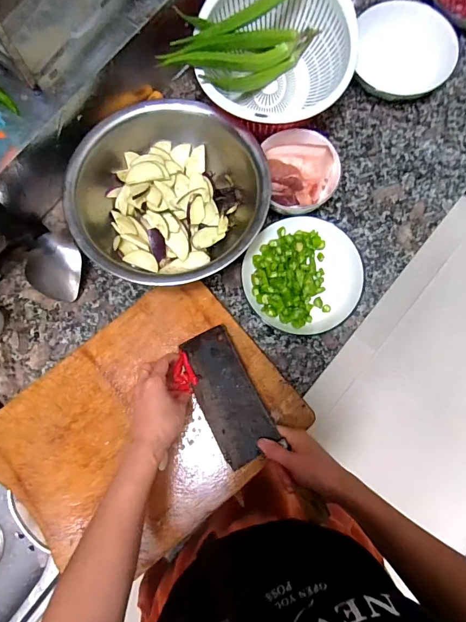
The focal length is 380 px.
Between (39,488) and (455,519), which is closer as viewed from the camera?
(39,488)

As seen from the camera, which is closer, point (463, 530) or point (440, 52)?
point (440, 52)

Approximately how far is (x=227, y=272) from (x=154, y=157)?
204 millimetres

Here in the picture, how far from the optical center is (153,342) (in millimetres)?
542

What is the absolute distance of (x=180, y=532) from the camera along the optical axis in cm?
49.2

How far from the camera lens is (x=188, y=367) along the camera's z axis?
0.527 metres

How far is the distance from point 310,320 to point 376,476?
3.203ft

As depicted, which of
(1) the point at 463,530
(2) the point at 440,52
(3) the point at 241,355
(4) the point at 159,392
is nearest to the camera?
(4) the point at 159,392

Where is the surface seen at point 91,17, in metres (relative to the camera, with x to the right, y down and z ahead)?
(-0.179, -0.371, 0.486)

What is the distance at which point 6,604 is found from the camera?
64.9 cm

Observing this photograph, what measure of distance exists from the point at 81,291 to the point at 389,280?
0.468 meters

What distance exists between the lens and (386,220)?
599 mm

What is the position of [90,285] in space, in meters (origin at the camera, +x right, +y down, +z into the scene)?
(-0.220, -0.039, 0.577)

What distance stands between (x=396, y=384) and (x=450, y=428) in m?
0.208

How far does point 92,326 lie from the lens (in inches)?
22.25

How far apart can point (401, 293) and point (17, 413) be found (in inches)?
50.03

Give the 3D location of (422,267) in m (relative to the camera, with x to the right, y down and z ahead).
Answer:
(0.665, -0.150, 1.366)

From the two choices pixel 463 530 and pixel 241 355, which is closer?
pixel 241 355

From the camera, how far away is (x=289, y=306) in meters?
0.544

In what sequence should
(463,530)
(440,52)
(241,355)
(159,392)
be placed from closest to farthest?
1. (159,392)
2. (241,355)
3. (440,52)
4. (463,530)

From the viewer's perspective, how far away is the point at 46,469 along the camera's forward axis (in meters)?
0.498

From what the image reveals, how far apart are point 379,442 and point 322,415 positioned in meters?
0.206

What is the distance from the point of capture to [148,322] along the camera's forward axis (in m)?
0.545
